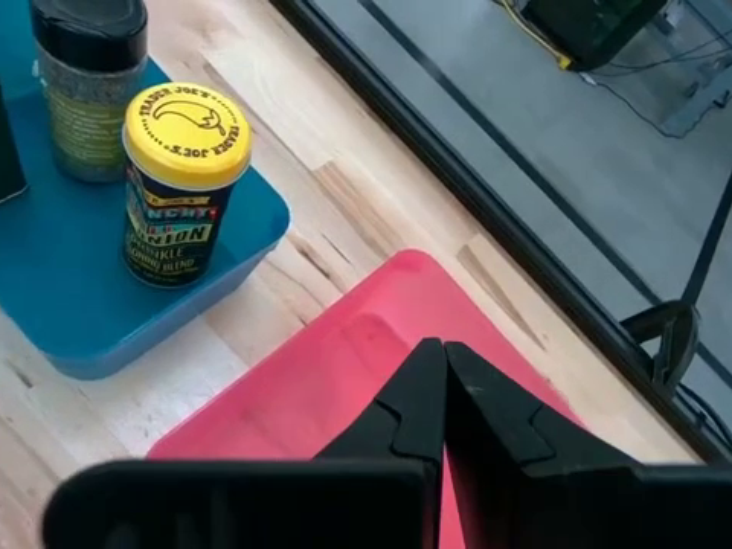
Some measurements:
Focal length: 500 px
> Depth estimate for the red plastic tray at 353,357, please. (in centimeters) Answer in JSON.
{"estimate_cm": 31}
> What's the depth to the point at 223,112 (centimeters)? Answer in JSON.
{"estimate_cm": 22}
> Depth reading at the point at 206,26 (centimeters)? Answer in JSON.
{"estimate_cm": 39}
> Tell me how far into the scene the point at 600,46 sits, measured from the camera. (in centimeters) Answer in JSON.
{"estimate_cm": 234}
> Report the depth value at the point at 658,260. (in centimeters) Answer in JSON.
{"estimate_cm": 201}
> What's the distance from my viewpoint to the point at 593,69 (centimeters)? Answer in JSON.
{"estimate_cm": 250}
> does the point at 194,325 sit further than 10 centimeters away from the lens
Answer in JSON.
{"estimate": true}
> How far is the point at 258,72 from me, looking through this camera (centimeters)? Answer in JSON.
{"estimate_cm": 39}
